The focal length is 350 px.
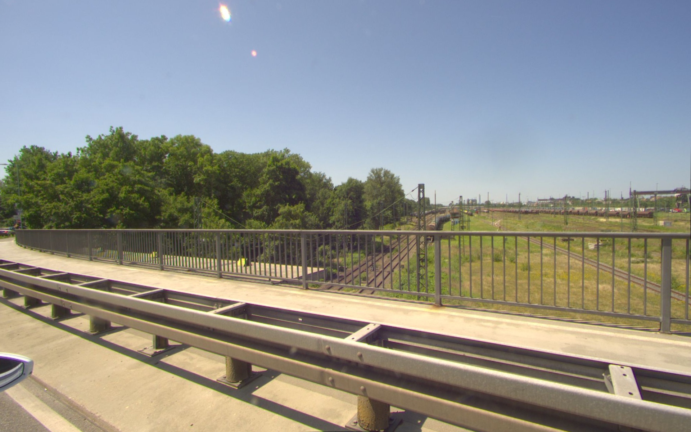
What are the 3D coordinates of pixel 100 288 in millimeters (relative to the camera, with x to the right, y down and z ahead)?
(-3129, 803, 4499)

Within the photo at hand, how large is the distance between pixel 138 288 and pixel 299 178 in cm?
7203

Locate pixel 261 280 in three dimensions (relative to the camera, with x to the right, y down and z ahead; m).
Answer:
(-1.67, 1.11, 7.03)

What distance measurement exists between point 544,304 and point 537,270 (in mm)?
19499

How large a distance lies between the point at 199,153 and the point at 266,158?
44.4 ft

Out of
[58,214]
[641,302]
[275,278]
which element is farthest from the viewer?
[58,214]

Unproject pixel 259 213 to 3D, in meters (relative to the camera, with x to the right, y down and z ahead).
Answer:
(-16.18, -1.69, 66.07)

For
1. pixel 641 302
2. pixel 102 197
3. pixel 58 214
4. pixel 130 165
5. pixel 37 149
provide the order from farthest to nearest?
pixel 37 149
pixel 130 165
pixel 102 197
pixel 58 214
pixel 641 302

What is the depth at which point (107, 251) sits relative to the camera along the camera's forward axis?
10.8m

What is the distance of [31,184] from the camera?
137ft

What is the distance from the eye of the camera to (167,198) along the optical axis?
50.5 meters

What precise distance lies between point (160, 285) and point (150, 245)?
8.59 feet

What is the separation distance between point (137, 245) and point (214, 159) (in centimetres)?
6267

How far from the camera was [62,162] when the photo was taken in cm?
5231

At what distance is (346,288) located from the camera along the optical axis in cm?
4478

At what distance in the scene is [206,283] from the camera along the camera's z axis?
7.07 metres

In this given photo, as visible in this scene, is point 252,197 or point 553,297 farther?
point 252,197

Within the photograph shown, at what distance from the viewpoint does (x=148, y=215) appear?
5075cm

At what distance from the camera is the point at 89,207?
3731 cm

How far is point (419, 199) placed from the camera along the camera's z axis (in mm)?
23175

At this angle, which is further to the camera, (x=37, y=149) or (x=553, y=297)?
(x=37, y=149)

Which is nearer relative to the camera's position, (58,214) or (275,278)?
(275,278)

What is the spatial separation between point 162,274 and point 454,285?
34.7m
